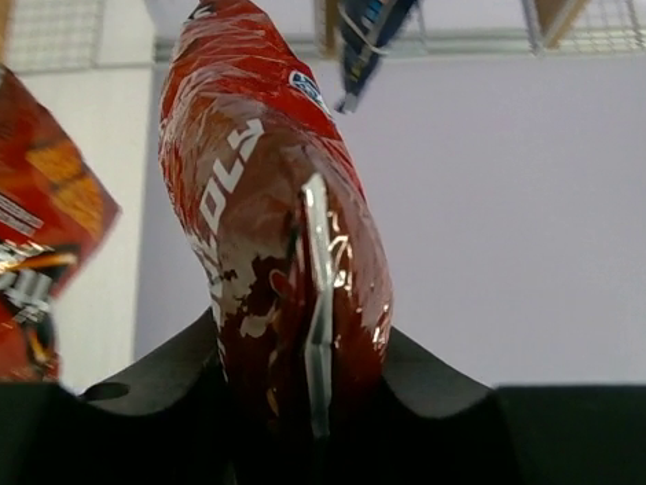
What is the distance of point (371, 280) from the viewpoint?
0.256 feet

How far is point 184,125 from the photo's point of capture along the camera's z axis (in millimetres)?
96

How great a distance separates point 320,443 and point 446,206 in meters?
0.778

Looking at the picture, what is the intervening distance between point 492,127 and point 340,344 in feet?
2.819

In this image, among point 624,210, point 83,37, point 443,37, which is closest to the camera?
point 83,37

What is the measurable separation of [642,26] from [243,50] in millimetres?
1006

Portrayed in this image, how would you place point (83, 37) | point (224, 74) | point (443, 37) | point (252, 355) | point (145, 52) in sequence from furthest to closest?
point (443, 37), point (145, 52), point (83, 37), point (224, 74), point (252, 355)

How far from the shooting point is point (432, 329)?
784mm

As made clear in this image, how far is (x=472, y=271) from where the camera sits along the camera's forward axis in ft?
2.643

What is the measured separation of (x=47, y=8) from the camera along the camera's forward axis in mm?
464

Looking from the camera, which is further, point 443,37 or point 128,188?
point 443,37

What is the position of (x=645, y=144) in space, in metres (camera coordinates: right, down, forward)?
(0.511, -0.155, 0.859)

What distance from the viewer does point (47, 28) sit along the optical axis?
46.3 centimetres

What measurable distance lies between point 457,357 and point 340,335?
74.0 centimetres

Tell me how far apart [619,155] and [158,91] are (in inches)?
29.10

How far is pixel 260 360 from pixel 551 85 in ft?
3.075

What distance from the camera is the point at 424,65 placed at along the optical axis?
0.896 m

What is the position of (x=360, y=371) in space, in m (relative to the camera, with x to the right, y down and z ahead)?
(0.006, 0.019, 0.080)

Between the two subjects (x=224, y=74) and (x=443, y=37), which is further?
(x=443, y=37)

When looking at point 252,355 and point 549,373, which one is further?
point 549,373

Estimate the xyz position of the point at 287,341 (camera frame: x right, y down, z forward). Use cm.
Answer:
(-0.5, 1.4, 7.4)

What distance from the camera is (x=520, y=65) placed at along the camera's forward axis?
0.895m

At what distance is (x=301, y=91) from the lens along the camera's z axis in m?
0.100
